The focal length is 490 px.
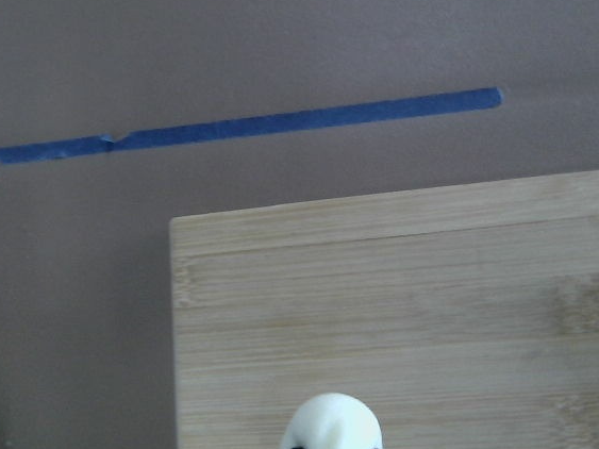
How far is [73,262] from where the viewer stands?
0.824 feet

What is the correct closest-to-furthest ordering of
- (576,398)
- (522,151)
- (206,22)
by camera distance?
(576,398) → (522,151) → (206,22)

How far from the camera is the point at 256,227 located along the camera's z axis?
8.84 inches

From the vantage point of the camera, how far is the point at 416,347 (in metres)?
0.206

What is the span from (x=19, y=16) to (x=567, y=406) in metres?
0.338

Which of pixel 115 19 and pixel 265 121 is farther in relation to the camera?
pixel 115 19

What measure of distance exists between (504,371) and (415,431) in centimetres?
4.3

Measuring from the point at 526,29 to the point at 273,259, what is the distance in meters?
0.165

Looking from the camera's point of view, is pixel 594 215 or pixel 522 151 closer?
pixel 594 215

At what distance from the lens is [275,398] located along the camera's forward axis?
0.211 m

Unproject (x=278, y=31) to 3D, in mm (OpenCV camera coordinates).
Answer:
(-11, -101, 255)

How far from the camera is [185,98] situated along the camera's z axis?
256 mm

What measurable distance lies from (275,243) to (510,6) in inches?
6.46

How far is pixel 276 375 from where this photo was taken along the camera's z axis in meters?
0.213

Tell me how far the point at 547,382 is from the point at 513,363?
0.014 metres

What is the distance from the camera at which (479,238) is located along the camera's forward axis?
0.210m

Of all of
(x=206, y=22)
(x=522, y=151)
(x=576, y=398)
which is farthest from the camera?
(x=206, y=22)

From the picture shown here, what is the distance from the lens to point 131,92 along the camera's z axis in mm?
261

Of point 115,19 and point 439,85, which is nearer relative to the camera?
point 439,85

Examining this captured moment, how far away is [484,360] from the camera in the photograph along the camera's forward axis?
0.663 feet

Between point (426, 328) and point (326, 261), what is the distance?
5.0 centimetres

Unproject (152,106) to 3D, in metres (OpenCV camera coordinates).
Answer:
(-0.078, -0.062, 0.258)

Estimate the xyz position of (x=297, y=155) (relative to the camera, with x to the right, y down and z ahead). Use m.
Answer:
(-0.001, -0.034, 0.244)
